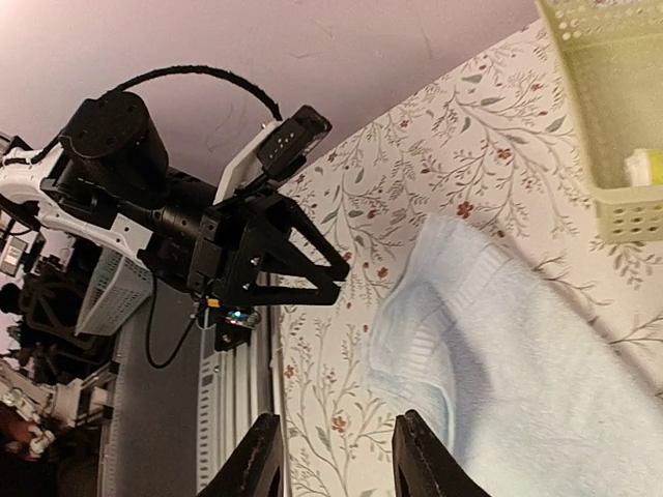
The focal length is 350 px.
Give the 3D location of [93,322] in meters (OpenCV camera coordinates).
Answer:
(-0.599, 0.191, 0.731)

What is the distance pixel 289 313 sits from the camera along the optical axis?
0.417 m

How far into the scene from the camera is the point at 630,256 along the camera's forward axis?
0.204m

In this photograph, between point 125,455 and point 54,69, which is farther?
point 125,455

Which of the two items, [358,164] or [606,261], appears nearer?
[606,261]

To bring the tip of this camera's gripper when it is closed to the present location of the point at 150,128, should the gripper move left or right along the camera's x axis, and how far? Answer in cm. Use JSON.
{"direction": "left", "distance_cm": 12.1}

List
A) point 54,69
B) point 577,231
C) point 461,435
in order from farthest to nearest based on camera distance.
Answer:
point 54,69 → point 577,231 → point 461,435

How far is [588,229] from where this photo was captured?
237 mm

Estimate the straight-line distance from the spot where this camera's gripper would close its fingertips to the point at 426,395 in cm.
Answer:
15.4

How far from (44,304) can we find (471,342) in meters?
2.642

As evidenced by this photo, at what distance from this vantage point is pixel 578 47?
0.999 ft

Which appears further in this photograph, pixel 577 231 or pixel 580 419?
pixel 577 231

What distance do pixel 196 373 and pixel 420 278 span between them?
36.9 cm

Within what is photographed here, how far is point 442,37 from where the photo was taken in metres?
0.461

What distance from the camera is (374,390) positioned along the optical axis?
288 millimetres

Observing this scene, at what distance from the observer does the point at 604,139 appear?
0.251 m

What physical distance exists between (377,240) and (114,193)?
0.266 m

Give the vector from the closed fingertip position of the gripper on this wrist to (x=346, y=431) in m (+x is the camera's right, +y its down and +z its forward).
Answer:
(0.011, 0.117, 0.201)

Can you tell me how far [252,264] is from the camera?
23.6 cm

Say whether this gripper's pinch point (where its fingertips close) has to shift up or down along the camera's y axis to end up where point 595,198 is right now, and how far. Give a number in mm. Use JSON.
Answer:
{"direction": "up", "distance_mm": 81}

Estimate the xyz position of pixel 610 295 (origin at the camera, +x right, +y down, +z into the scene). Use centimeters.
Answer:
(20.6, 3.7, 20.5)

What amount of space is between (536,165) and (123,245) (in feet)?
1.561

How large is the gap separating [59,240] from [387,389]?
3887mm

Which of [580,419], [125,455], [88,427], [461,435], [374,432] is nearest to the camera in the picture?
[580,419]

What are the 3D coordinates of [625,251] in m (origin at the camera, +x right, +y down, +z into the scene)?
(0.226, 0.004, 0.209)

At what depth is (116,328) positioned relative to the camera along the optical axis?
2.606ft

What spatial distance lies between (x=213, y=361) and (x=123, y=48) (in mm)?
492
